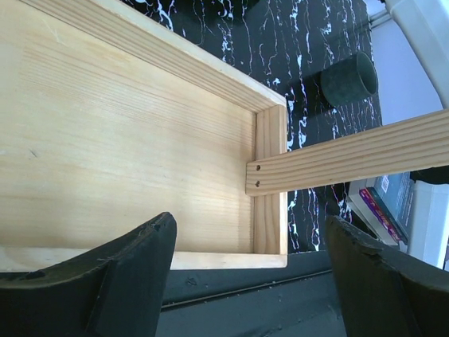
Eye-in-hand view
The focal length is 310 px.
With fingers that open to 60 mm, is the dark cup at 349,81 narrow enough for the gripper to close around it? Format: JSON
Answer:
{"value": false}
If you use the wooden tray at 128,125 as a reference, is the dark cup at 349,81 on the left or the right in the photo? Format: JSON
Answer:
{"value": "right"}
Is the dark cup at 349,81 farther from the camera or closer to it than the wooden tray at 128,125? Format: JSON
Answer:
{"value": "farther"}
